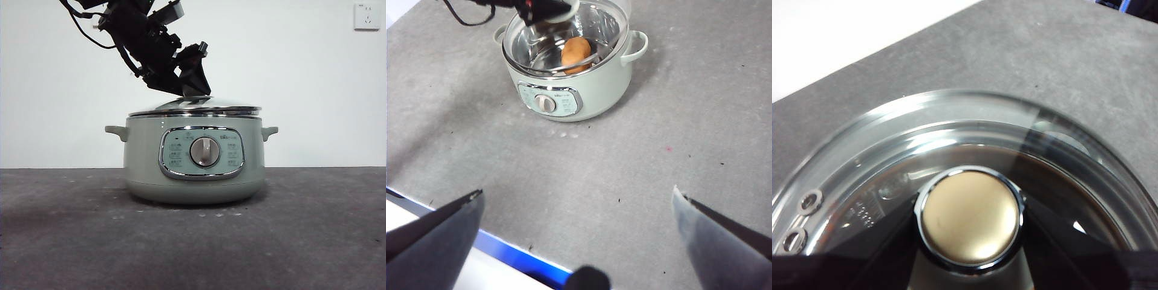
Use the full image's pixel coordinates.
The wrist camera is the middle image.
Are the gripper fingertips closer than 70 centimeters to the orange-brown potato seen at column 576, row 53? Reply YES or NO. YES
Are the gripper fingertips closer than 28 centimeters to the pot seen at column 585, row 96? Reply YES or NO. NO
